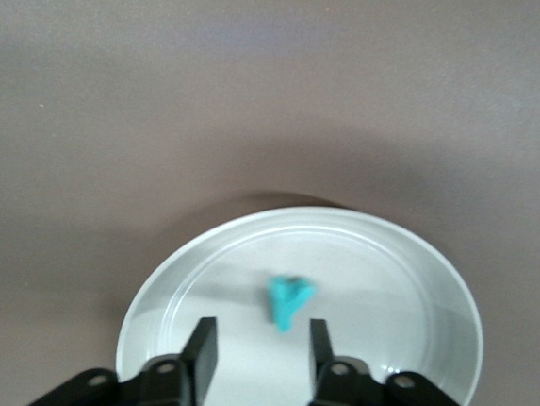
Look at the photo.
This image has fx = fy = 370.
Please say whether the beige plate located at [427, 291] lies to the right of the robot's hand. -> Yep
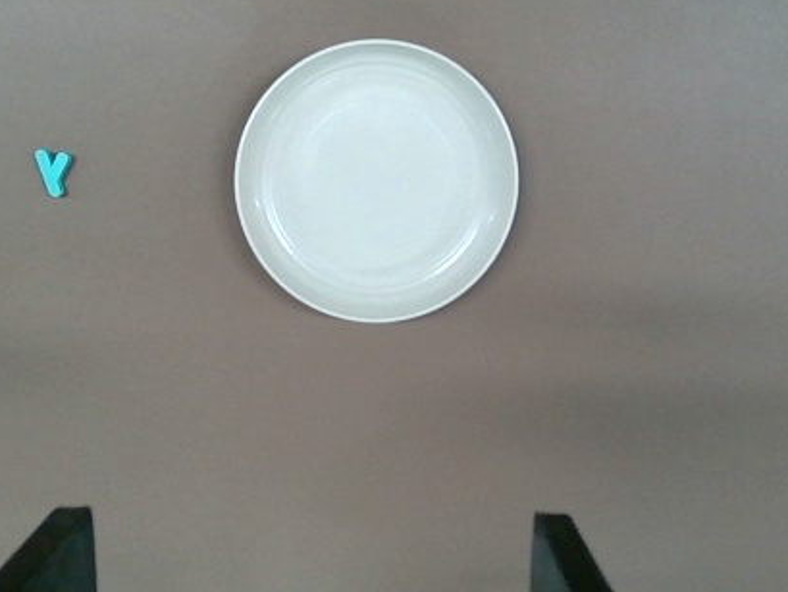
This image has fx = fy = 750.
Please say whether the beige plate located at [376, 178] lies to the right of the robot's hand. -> Yep
